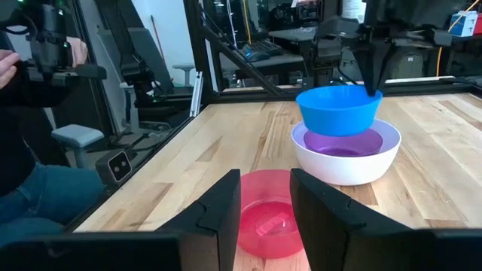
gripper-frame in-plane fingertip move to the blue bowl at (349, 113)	Right 4.9 inches, then down 1.0 inches.
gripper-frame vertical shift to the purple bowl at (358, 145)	Down 4.3 inches.
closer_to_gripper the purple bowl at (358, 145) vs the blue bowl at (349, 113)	The blue bowl.
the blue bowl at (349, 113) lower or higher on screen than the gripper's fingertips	Higher.
